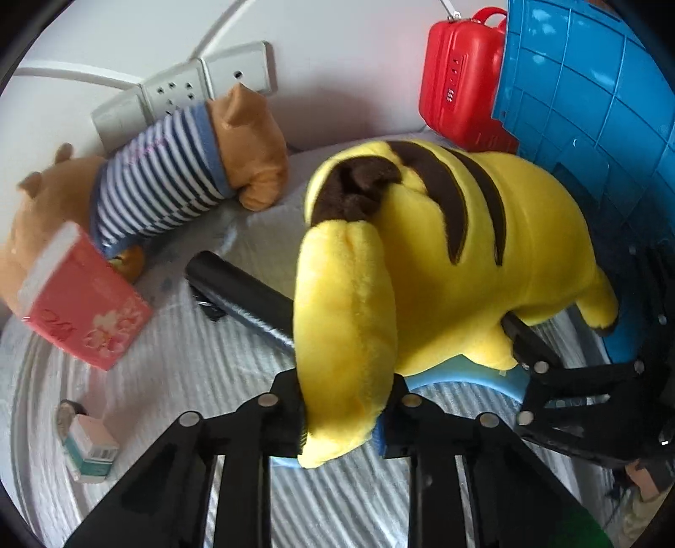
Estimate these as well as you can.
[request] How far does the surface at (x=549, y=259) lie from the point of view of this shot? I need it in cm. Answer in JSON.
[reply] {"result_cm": 11}
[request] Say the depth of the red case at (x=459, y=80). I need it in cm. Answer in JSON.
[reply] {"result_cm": 25}
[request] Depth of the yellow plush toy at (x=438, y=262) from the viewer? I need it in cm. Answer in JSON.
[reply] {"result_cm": 10}
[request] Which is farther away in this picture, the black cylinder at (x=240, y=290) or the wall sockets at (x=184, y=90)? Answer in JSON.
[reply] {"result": "wall sockets"}
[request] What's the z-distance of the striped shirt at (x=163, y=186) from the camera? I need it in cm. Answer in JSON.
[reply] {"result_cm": 19}
